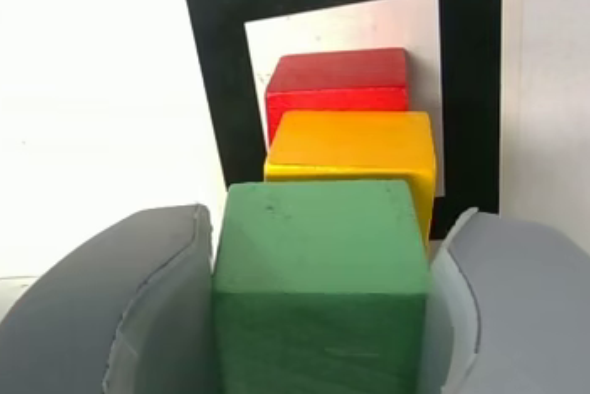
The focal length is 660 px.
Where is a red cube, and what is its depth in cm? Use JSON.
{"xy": [338, 79], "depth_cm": 19.3}
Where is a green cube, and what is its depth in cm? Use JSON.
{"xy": [357, 297], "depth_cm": 10.8}
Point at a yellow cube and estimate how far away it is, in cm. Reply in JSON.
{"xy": [315, 145], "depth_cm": 16.4}
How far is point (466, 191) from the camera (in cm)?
23.3
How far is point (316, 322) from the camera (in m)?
0.112
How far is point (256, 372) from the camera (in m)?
0.119
